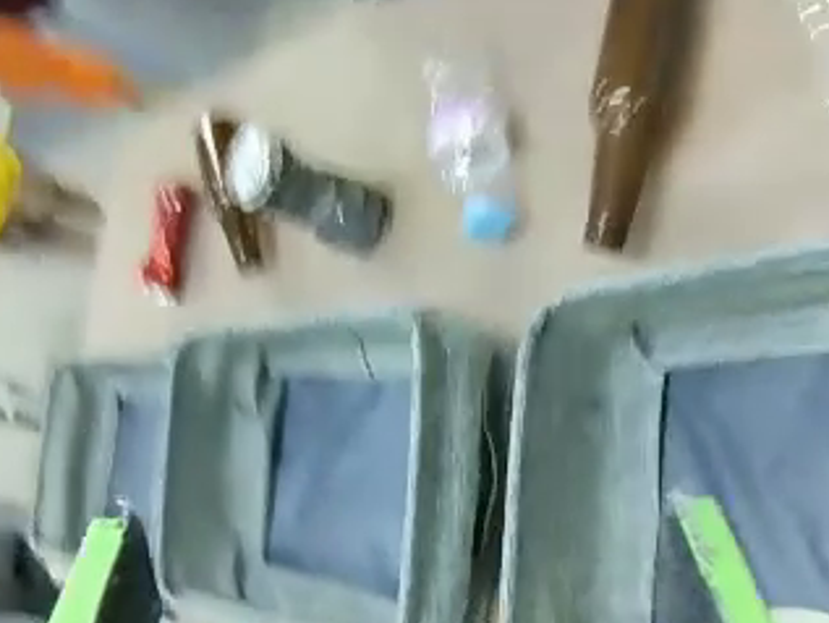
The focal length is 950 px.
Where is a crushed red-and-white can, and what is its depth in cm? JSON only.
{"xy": [168, 236], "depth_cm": 99.9}
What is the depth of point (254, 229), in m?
0.890
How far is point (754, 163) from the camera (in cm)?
52.2
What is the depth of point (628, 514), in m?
0.516
